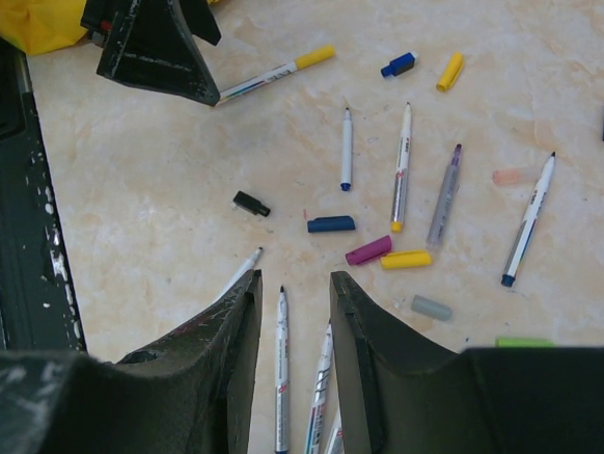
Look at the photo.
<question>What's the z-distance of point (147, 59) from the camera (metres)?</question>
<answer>0.275</answer>
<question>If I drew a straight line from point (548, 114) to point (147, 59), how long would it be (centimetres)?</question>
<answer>35.6</answer>
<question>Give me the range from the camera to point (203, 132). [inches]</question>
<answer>16.1</answer>
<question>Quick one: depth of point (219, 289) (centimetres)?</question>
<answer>36.1</answer>
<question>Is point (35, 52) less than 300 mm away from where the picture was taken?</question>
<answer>no</answer>
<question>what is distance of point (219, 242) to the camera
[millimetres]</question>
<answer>374</answer>
